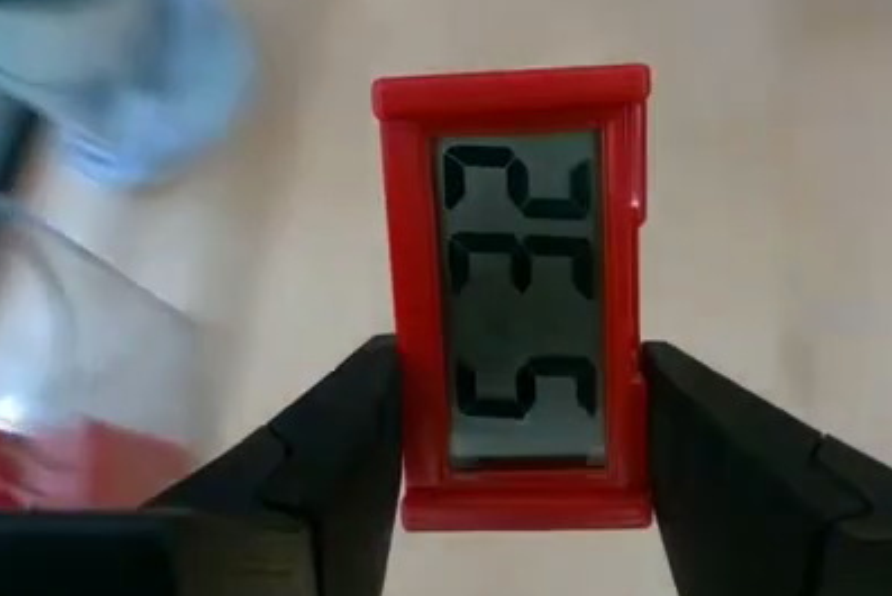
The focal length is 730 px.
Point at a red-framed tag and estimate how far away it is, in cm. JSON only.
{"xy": [515, 147], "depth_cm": 9.3}
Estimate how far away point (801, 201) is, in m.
0.257
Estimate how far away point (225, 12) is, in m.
0.445
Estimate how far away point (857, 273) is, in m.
0.238
